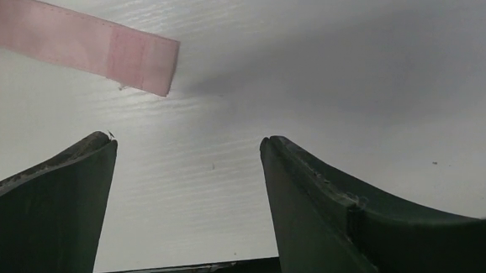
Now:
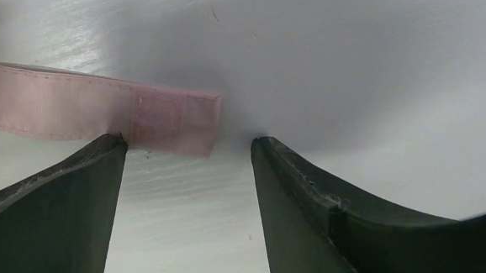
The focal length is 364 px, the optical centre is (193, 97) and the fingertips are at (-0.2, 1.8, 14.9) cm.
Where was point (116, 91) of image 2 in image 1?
[100, 27]
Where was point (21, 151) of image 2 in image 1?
[26, 72]
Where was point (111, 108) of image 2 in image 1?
[94, 41]
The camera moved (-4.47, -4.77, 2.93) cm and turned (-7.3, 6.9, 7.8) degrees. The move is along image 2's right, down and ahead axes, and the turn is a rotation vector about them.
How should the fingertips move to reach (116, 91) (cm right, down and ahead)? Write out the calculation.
Same point in image 1: (100, 27)
Lens distortion: small
Without the rotation = (100, 27) rotated by (7.3, -6.9, -7.8) degrees = (35, -9)
Disparity in y = -9 - 91 = -100 px
Pixels from centre = -9 - 97 = -106 px
Depth = (focal length × move down - pixels from centre × move ahead) / disparity = (364 × (-4.77) - (-106) × 2.93) / (-100) = (-1736.28 - (-310.58)) / (-100) = -1425.7 / (-100) = 14.3 cm
Right of the camera = (x - centre x) × depth / focal length = (116 - 193) × 14.3 / 364 = -3.0 cm
Down from the camera = (y - centre y) × depth / focal length = (91 - 97) × 14.3 / 364 = -0.2 cm
From the fingertips = (right, down, depth) - fingertips = (-3.0, -0.2, 14.3) - (-0.2, 1.8, 14.9) = (-2.8, -2.0, -0.6) cm
Would the fingertips close on that exact spot? maybe
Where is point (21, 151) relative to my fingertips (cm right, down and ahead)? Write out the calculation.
Same point in image 1: (26, 72)
Lens distortion: small
Without the rotation = (26, 72) rotated by (7.3, -6.9, -7.8) degrees = (-39, 50)
Disparity in y = 50 - 151 = -101 px
Pixels from centre = 50 - 97 = -47 px
Depth = (focal length × move down - pixels from centre × move ahead) / disparity = (364 × (-4.77) - (-47) × 2.93) / (-101) = (-1736.28 - (-137.71)) / (-101) = -1598.57 / (-101) = 15.8 cm
Right of the camera = (x - centre x) × depth / focal length = (21 - 193) × 15.8 / 364 = -7.5 cm
Down from the camera = (y - centre y) × depth / focal length = (151 - 97) × 15.8 / 364 = 2.3 cm
From the fingertips = (right, down, depth) - fingertips = (-7.5, 2.3, 15.8) - (-0.2, 1.8, 14.9) = (-7.3, 0.5, 0.9) cm
Would the fingertips close on that exact spot? no
